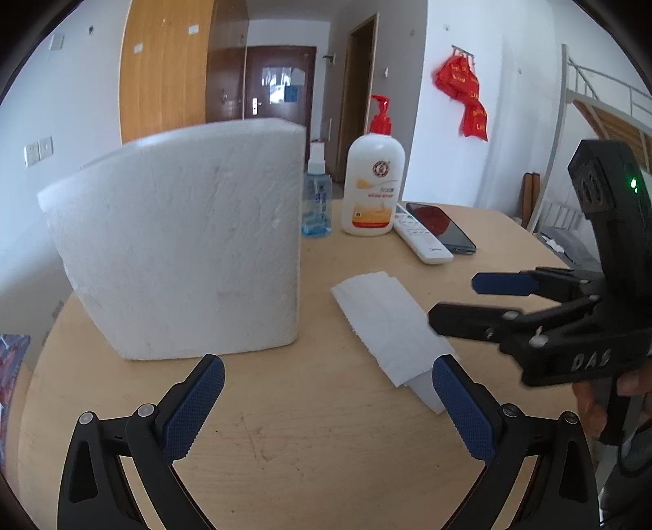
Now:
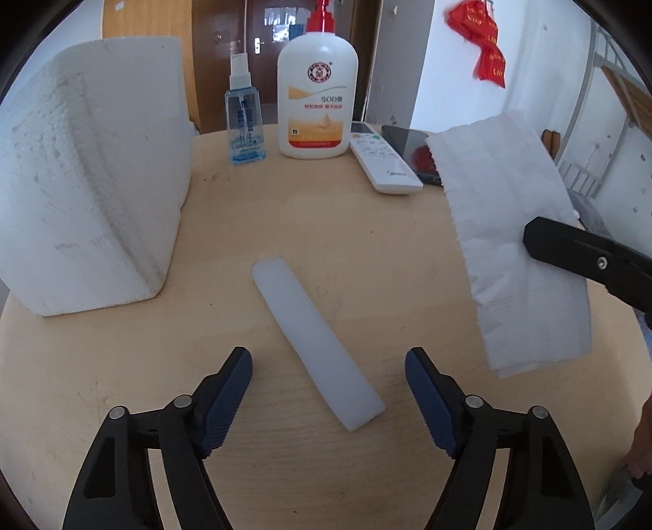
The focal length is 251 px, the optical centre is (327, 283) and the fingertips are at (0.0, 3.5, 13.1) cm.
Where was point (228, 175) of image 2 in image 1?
[307, 247]
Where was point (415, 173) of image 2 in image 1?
[444, 246]
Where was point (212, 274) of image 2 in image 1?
[334, 326]
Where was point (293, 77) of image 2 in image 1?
[362, 171]
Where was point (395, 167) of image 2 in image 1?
[434, 244]
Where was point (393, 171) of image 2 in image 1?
[433, 247]
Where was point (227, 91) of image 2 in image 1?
[303, 173]
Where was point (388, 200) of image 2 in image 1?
[432, 269]
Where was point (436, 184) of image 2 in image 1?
[458, 253]
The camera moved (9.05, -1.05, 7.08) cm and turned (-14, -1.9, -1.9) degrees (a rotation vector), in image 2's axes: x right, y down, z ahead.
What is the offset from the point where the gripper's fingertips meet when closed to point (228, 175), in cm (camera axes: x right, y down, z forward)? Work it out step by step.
Same point in image 1: (307, 247)
Lens distortion: too large to triangulate
Depth ≈ 23.2 cm
Right of the camera ≈ -10.4 cm
Down from the camera ≈ -11.4 cm
Offset = (right, down, depth) - fingertips = (-10.4, -11.4, 23.2) - (0.0, 3.5, 13.1) = (-10.4, -14.9, 10.1) cm
Between the fingers? no
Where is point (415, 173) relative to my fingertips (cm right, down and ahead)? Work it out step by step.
Same point in image 1: (444, 246)
Lens distortion: too large to triangulate
Depth ≈ 23.4 cm
Right of the camera ≈ 9.2 cm
Down from the camera ≈ -11.6 cm
Offset = (right, down, depth) - fingertips = (9.2, -11.6, 23.4) - (0.0, 3.5, 13.1) = (9.2, -15.1, 10.3) cm
Between the fingers? no
